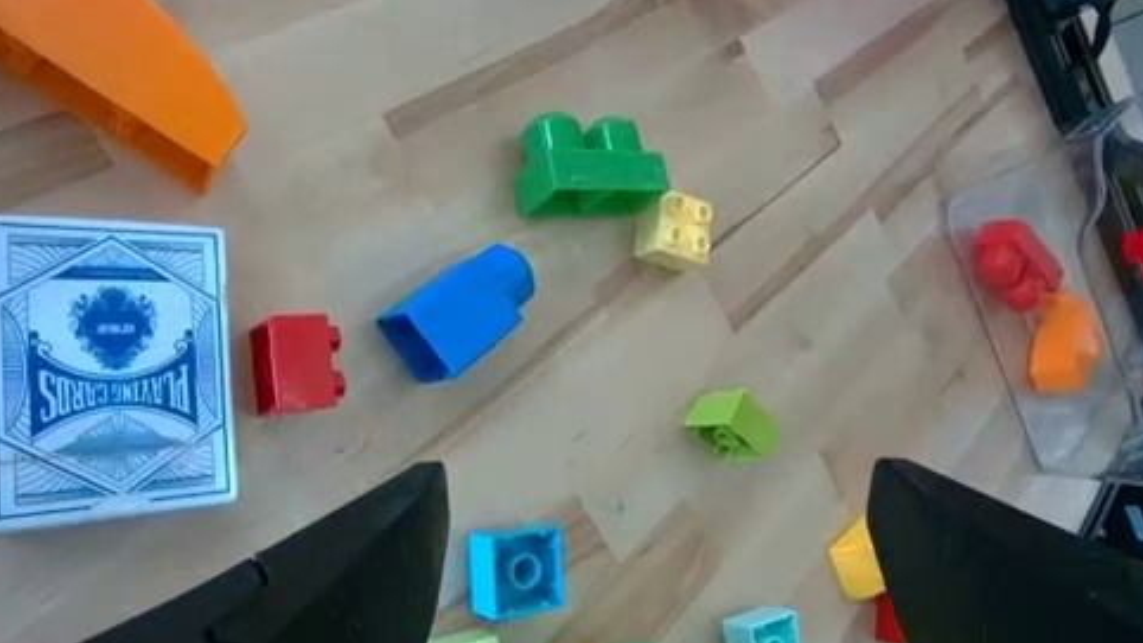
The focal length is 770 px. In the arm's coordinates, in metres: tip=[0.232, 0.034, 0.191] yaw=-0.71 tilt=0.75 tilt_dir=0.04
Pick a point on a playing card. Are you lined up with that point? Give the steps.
Playing card: pixel (103, 361)
Going straight down, the gripper lands at: (310, 474)
Gap right in the picture ≈ -0.068 m
Gap up in the picture ≈ 0.035 m
Picture right, in the arm's axes = (cos(yaw), sin(yaw)) = (cos(-0.71), sin(-0.71)) = (0.758, -0.652)
Picture up, in the arm's axes = (-sin(yaw), cos(yaw)) = (0.652, 0.758)
Move = gap right × picture right + gap up × picture up = -0.068 × (0.758, -0.652) + 0.035 × (0.652, 0.758) = (-0.029, 0.071) m
Goal = tip + move = (0.232, 0.034) + (-0.029, 0.071) = (0.203, 0.105) m
Distance to move = √((-0.029)² + 0.071²) = 0.077 m
Lined up (within 0.02 m)? 0.077 ≥ 0.02, so no
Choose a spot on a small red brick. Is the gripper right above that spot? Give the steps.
Small red brick: pixel (295, 361)
Going straight down, the gripper lands at: (310, 474)
Gap right in the picture ≈ -0.014 m
Gap up in the picture ≈ 0.037 m
Picture right, in the arm's axes = (cos(yaw), sin(yaw)) = (cos(-0.71), sin(-0.71)) = (0.758, -0.652)
Picture up, in the arm's axes = (-sin(yaw), cos(yaw)) = (0.652, 0.758)
Move = gap right × picture right + gap up × picture up = -0.014 × (0.758, -0.652) + 0.037 × (0.652, 0.758) = (0.014, 0.037) m
Goal = tip + move = (0.232, 0.034) + (0.014, 0.037) = (0.246, 0.071) m
Distance to move = √(0.014² + 0.037²) = 0.040 m
Lined up (within 0.02 m)? 0.040 ≥ 0.02, so no
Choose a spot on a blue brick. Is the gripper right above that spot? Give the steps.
Blue brick: pixel (454, 309)
Going straight down, the gripper lands at: (310, 474)
Gap right in the picture ≈ 0.041 m
Gap up in the picture ≈ 0.060 m
Picture right, in the arm's axes = (cos(yaw), sin(yaw)) = (cos(-0.71), sin(-0.71)) = (0.758, -0.652)
Picture up, in the arm's axes = (-sin(yaw), cos(yaw)) = (0.652, 0.758)
Move = gap right × picture right + gap up × picture up = 0.041 × (0.758, -0.652) + 0.060 × (0.652, 0.758) = (0.070, 0.019) m
Goal = tip + move = (0.232, 0.034) + (0.070, 0.019) = (0.302, 0.053) m
Distance to move = √(0.070² + 0.019²) = 0.073 m
Lined up (within 0.02 m)? 0.073 ≥ 0.02, so no
